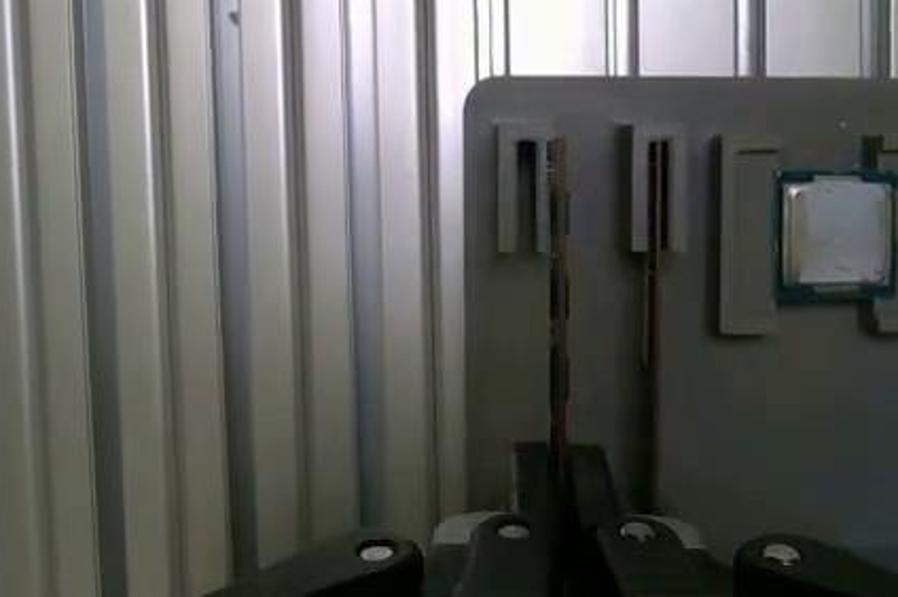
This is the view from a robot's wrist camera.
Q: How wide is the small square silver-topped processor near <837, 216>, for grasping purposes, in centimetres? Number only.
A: 3.2
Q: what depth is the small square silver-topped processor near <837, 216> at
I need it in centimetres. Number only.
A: 23.7
